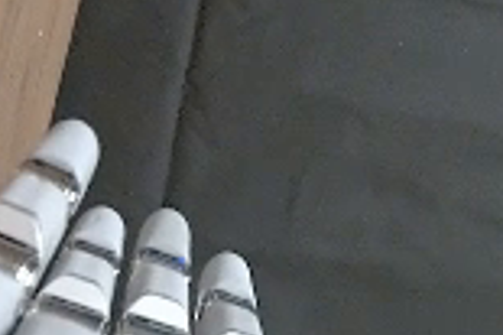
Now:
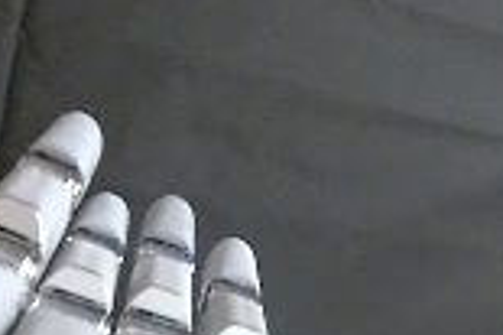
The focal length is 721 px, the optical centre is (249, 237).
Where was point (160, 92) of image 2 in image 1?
[334, 144]
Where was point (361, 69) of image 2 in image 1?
out of view
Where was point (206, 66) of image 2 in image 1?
[384, 113]
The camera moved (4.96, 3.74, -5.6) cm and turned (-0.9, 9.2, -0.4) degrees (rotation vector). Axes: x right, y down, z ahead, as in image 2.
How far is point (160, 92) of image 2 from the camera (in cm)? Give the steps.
In image 1: (334, 144)
Lens distortion: small, but non-square pixels can throw off triangulation
Estimated depth: about 57.8 cm
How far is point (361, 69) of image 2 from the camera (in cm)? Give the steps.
In image 1: out of view, so can't triangulate
Estimated depth: about 62.5 cm
